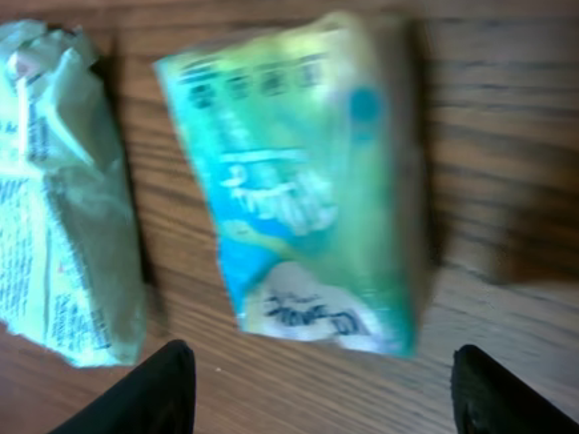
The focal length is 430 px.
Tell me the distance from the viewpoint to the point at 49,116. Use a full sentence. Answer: Along the camera's viewing axis, the point at 49,116 is 13.1 cm out.
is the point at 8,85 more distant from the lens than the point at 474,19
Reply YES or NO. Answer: YES
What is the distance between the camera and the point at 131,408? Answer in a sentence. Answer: The distance between the camera and the point at 131,408 comes out to 6.7 cm.
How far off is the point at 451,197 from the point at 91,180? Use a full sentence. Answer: In the real scene, the point at 91,180 and the point at 451,197 are separated by 11.3 cm, point to point.
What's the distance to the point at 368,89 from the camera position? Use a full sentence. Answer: The distance from the camera to the point at 368,89 is 7.6 cm.
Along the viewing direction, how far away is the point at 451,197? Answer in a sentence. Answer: The distance between the camera and the point at 451,197 comes out to 10.2 cm.
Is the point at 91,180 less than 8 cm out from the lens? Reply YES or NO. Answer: NO
